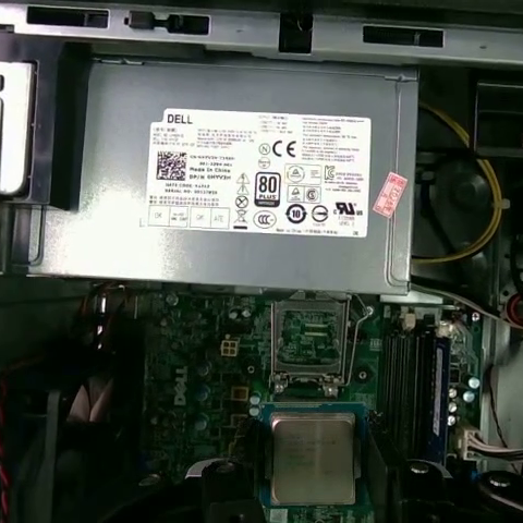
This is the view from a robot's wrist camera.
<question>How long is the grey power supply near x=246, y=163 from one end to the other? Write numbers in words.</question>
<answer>Twelve centimetres.</answer>
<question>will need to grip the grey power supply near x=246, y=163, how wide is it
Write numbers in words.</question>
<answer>Eight centimetres.</answer>
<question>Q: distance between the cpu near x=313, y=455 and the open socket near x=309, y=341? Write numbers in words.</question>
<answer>Fourteen centimetres.</answer>
